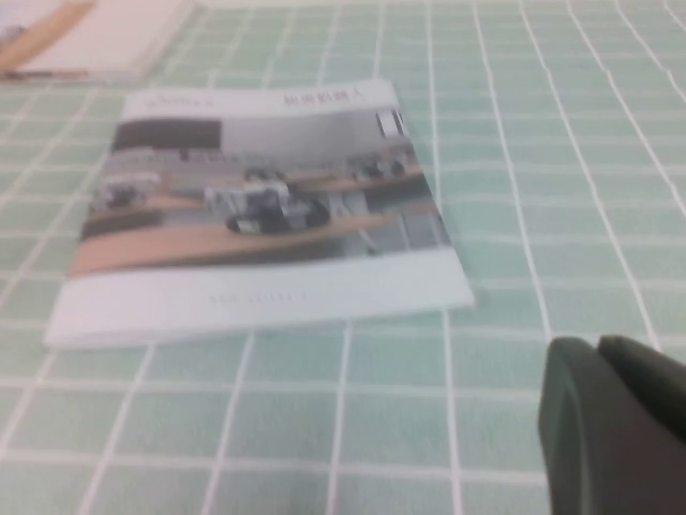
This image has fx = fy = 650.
What is the true 3D distance from pixel (24,399) to pixel (84,47)?

approx. 16.8 in

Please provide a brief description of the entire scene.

A printed item with a pictorial cover lies flat on a pale green surface marked with white grid lines. Part of another printed item is visible at the top left, and a dark gripper part enters the view at the lower right. The image is somewhat blurry.

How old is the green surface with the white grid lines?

The photo cannot show its age.

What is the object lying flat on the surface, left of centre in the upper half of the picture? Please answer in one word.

Brochure

